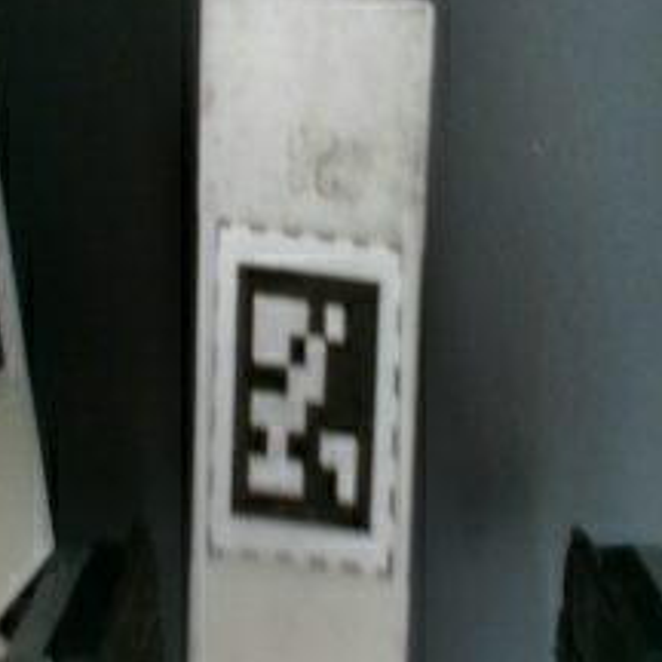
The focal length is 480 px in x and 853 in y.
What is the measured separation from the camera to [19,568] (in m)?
0.091

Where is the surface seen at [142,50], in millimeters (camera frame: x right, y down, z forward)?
(-37, -31, 95)

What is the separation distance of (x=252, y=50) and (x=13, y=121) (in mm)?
60

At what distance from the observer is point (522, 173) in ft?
0.319

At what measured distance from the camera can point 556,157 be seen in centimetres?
9.7

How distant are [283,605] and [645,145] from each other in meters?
0.087

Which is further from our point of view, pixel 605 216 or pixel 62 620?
pixel 605 216

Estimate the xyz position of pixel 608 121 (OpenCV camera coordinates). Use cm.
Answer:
(5.6, -2.4, 9.7)

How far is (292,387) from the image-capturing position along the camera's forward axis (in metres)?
0.069

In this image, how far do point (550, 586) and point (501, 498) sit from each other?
0.015 metres

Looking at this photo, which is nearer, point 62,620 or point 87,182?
point 62,620

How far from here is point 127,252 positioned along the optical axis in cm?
9.8

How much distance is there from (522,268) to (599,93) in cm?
2.4

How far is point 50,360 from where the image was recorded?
0.324ft

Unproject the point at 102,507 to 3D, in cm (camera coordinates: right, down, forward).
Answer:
(-4.7, 2.0, 10.0)

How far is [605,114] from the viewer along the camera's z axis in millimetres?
97

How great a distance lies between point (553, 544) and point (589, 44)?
0.189 ft

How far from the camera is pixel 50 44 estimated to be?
95mm

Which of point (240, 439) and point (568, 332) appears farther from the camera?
point (568, 332)

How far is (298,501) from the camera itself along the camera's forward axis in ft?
0.228

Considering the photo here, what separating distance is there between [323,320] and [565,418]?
6.0 centimetres
